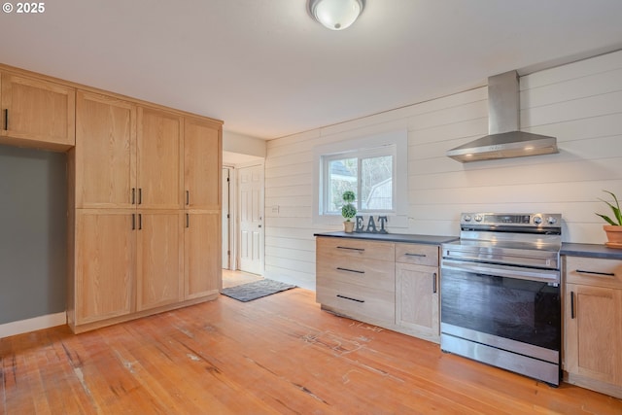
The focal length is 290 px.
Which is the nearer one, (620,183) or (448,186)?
(620,183)

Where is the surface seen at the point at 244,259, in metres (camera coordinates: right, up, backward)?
(-1.25, -0.98, -5.46)

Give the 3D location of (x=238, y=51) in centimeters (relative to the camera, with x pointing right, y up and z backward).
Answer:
(-55, 118, -220)

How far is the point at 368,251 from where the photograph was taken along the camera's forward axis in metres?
2.99

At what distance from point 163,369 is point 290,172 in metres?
3.11

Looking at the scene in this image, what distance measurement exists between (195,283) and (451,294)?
9.41ft

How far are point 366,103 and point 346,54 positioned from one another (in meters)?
1.08

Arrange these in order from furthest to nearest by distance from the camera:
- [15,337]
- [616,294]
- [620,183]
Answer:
[15,337] > [620,183] > [616,294]

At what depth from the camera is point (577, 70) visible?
2.35m

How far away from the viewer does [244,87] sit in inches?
113

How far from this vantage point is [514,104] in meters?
2.51

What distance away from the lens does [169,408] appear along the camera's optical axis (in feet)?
5.65

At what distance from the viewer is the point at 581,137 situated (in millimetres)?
2338

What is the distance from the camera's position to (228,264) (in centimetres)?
566

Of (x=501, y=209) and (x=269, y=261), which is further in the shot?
(x=269, y=261)

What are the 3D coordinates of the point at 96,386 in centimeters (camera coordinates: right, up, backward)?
(-143, -119, -194)

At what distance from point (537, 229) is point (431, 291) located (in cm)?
101

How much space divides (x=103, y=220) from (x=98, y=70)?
1383 millimetres

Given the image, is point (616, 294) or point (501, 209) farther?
point (501, 209)

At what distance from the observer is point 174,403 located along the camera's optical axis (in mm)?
1764

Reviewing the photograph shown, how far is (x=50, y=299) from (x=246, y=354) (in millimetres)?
2188

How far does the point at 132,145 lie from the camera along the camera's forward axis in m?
3.10

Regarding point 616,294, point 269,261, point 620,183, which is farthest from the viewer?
point 269,261
